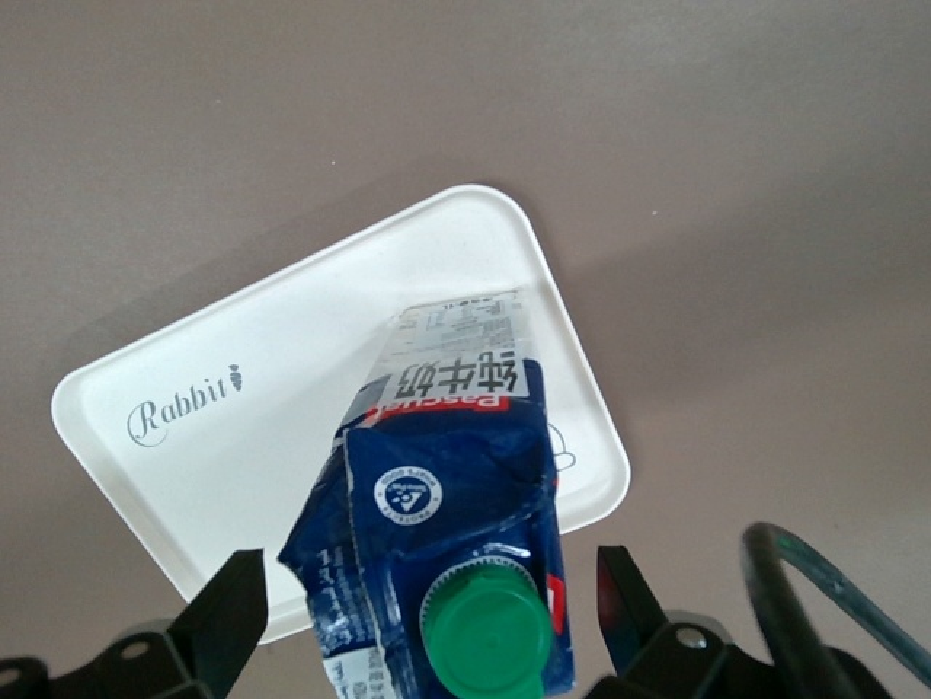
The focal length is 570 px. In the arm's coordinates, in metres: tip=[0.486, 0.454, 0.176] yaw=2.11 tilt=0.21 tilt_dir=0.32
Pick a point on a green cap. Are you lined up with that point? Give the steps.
Green cap: at (486, 618)
Where the gripper would land: (431, 556)
Error right in the image ≈ 0.016 m
Error up in the image ≈ 0.017 m, ignoring height (the point only appears below the landing spot because of the viewpoint)
Image right, in the arm's axes = (cos(yaw), sin(yaw)) = (cos(2.11), sin(2.11)) = (-0.513, 0.858)
Image up, in the arm's axes = (-sin(yaw), cos(yaw)) = (-0.858, -0.513)
Move = error right × image right + error up × image up = 0.016 × (-0.513, 0.858) + 0.017 × (-0.858, -0.513) = (-0.023, 0.005) m
Goal = tip + move = (0.486, 0.454) + (-0.023, 0.005) = (0.463, 0.459) m
Length of the move = √((-0.023)² + 0.005²) = 0.024 m
Lined up (within 0.02 m)? 0.024 ≥ 0.02, so no
